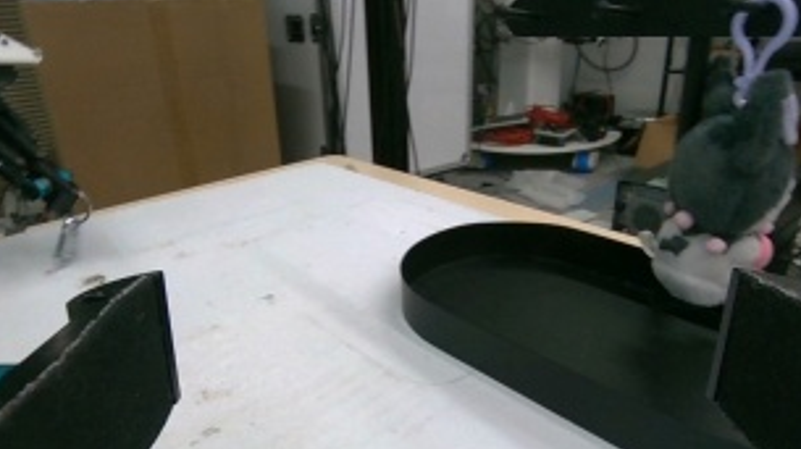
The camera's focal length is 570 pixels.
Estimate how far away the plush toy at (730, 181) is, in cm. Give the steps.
Real span ~ 12.1 cm
Edges: (685, 297), (774, 73)
Span in pixels = sqrt((774 - 685)**2 + (297 - 73)**2) = 241 px
Depth = focal length * real span / span in pixels = 570 * 12.1 / 241 = 28.6 cm
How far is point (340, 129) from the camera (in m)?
1.560
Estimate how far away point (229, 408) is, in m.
0.307
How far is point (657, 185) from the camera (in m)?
1.525
